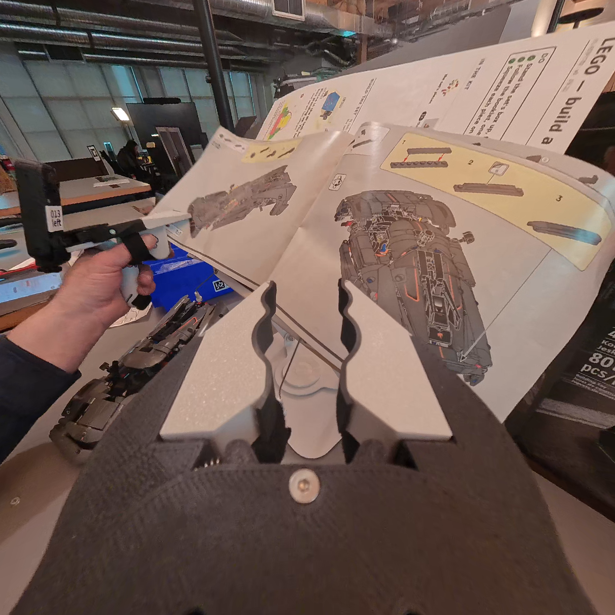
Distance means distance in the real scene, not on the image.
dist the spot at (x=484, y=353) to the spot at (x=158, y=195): 168.3 cm
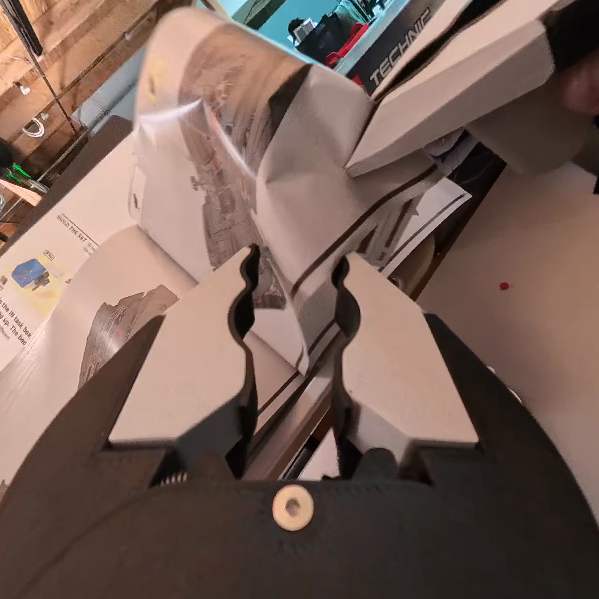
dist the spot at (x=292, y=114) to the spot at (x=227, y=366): 8.7 cm
